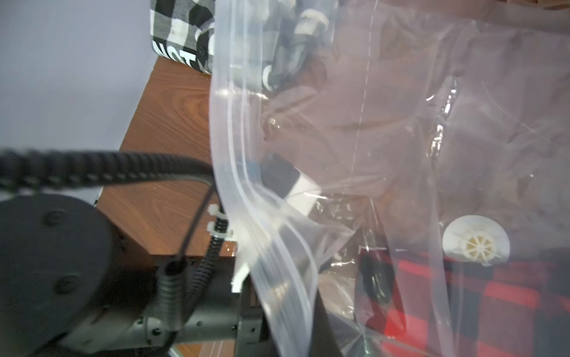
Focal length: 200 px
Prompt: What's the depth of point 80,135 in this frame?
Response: About 449 millimeters.

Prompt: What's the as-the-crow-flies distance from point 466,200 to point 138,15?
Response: They're about 679 millimeters apart.

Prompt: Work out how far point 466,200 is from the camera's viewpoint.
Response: Roughly 226 millimeters.

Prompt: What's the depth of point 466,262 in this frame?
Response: It's roughly 211 millimeters from the lens.

